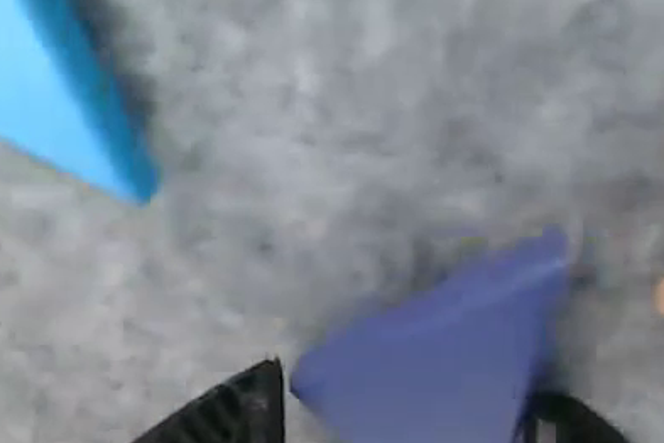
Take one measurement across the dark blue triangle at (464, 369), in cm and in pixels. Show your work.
Real size ≈ 3.0 cm
Opposite edges: (345, 325), (530, 394)
Size in pixels = √((530 - 345)² + (394 - 325)²) = 197 px
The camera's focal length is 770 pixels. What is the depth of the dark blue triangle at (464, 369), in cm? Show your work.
Depth = focal length · real size / size in pixels = 770 · 3.0 / 197 = 11.7 cm
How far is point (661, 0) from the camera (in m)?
0.083
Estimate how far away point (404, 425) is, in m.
0.123
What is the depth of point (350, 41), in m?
0.093
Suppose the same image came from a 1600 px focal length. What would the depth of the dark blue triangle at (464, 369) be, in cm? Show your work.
Depth = focal length · real size / size in pixels = 1600 · 3.0 / 197 = 24.4 cm
